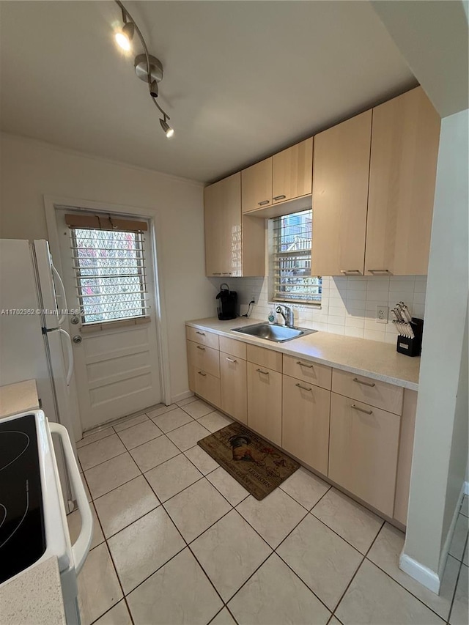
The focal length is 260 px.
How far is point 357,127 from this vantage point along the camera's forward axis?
162cm

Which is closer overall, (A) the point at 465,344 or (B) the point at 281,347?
(A) the point at 465,344

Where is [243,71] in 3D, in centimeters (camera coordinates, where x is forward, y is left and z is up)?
(133, -5, 124)

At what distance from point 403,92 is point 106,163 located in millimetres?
2280

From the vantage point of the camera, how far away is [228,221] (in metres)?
2.66

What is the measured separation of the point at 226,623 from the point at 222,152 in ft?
9.60

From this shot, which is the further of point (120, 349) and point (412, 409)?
point (120, 349)

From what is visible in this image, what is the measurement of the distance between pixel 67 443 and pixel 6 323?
0.90 meters

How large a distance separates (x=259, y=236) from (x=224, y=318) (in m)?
0.98

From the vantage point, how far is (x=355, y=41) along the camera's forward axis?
3.79 feet

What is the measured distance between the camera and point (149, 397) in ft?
9.35

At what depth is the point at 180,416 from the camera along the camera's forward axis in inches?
106

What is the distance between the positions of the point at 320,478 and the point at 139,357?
6.54 ft

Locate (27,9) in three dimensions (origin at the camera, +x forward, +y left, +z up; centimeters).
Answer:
(99, 79, 116)

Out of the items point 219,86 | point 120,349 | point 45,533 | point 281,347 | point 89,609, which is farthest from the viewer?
point 120,349

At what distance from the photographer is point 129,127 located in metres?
1.81

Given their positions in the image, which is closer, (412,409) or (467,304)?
(467,304)

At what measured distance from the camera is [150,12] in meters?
1.01

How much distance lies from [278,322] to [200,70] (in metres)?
2.00

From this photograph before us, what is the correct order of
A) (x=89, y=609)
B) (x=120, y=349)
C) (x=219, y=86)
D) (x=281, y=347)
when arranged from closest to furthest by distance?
(x=89, y=609) → (x=219, y=86) → (x=281, y=347) → (x=120, y=349)

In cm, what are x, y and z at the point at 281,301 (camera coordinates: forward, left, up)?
(273, -49, 12)

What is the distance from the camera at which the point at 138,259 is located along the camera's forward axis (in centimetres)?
264

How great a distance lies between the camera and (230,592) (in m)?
1.21
